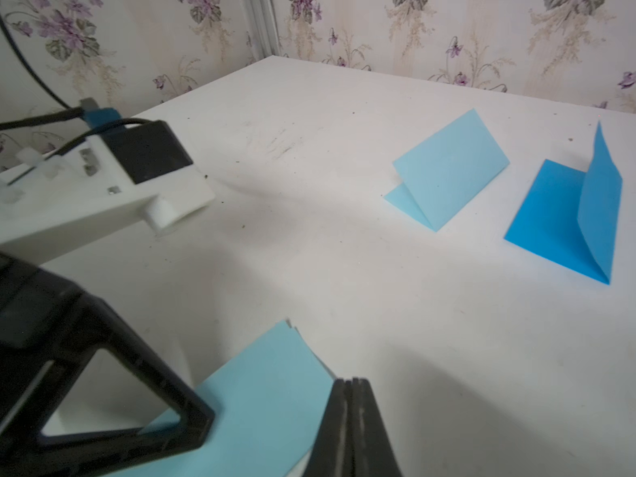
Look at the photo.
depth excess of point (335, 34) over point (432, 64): 8.9 cm
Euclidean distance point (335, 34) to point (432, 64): 20.1 cm
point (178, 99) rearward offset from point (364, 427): 42.5 cm
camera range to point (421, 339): 15.7 cm
